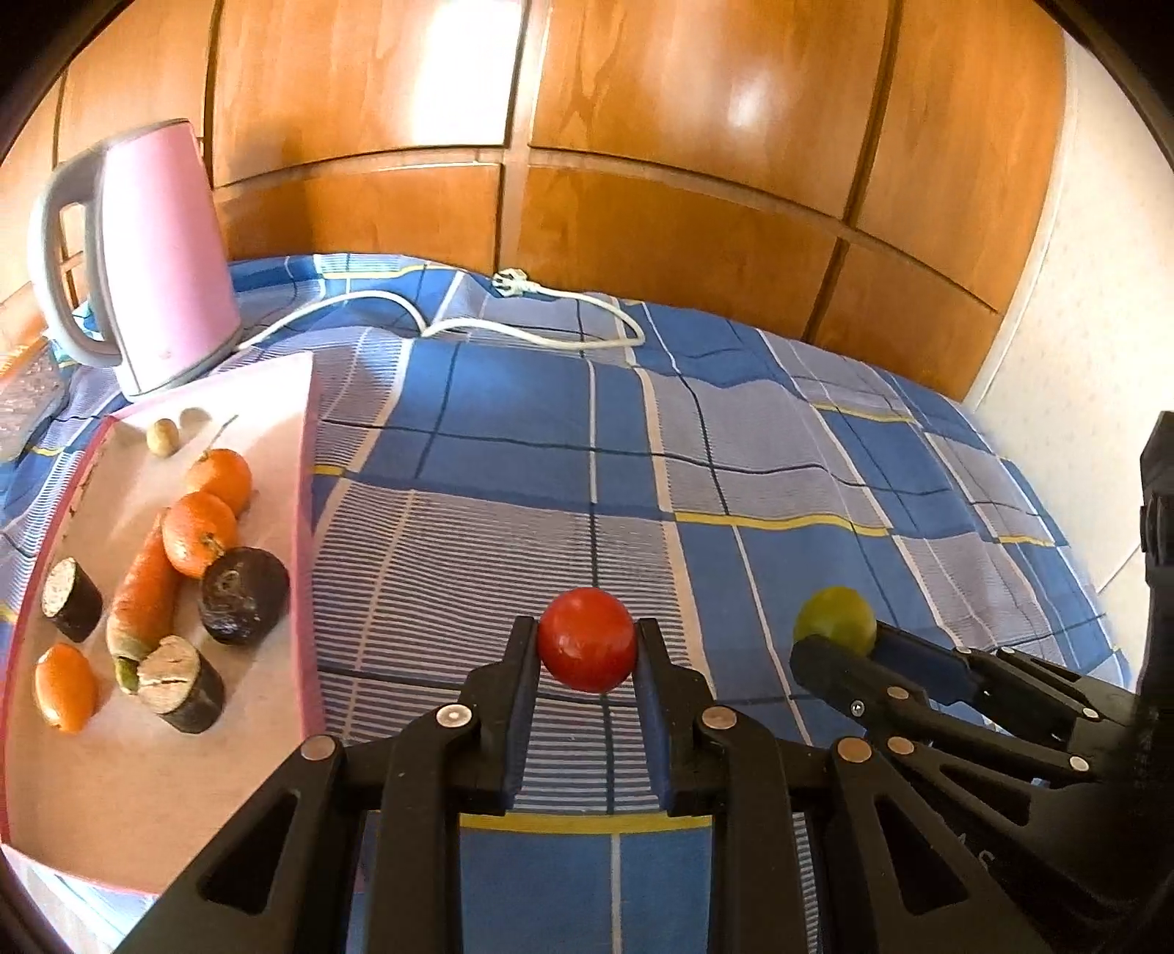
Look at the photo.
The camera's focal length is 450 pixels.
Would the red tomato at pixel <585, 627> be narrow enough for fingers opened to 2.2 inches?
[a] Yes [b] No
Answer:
a
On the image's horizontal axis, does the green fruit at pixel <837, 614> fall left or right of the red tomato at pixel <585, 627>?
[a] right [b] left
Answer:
a
